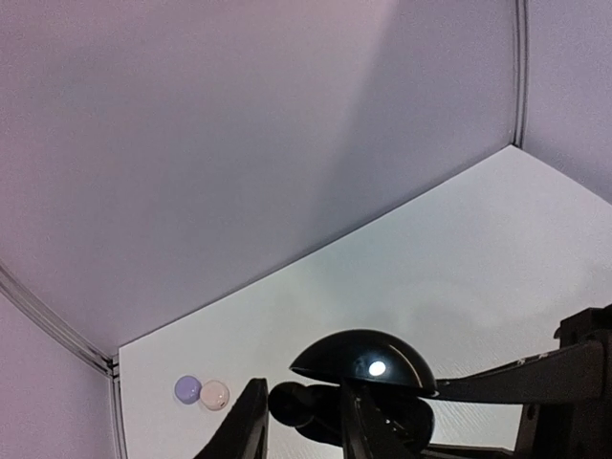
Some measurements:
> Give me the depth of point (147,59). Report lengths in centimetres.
36.3 cm
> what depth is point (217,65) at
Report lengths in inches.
16.1 in
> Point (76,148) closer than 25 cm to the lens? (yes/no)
No
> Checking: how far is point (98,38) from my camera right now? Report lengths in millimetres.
318 mm
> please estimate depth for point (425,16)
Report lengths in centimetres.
48.2 cm
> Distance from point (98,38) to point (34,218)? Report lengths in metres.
0.292 m
